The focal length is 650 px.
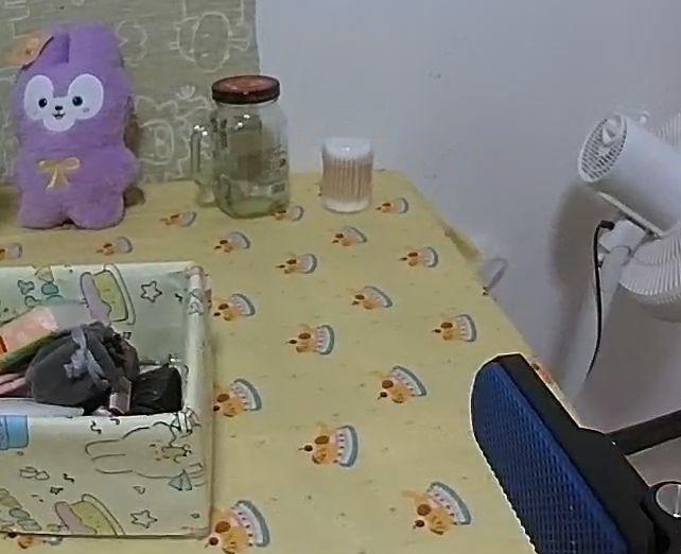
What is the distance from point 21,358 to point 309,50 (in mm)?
514

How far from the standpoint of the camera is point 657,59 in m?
0.859

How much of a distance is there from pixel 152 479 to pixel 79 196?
1.379 feet

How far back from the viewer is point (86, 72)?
2.072 feet

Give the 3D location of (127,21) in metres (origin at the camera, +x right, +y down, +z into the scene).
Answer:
(-0.236, -0.288, 0.671)

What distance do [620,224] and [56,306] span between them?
26.36 inches

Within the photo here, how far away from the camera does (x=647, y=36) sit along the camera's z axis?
0.837 metres

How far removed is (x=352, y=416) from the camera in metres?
0.443

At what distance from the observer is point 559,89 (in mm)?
844

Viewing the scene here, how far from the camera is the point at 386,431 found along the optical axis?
1.416ft

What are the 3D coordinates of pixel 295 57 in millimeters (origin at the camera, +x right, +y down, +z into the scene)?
(-49, -257, 739)

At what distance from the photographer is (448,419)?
1.452 ft

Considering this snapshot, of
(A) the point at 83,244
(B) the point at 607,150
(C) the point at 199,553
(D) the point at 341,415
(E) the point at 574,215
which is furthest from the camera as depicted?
(E) the point at 574,215

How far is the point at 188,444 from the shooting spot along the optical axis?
11.96 inches

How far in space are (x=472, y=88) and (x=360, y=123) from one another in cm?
15.8

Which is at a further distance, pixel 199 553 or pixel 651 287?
pixel 651 287

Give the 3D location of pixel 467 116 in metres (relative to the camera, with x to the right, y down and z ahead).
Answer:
(0.171, -0.204, 0.831)

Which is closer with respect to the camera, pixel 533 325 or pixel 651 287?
pixel 651 287

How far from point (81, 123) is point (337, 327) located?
343 mm

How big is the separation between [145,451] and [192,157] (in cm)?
52.9

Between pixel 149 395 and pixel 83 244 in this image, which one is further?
pixel 83 244

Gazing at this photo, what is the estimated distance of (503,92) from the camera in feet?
2.709

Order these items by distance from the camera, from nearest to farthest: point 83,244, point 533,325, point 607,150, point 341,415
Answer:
point 341,415 < point 83,244 < point 607,150 < point 533,325
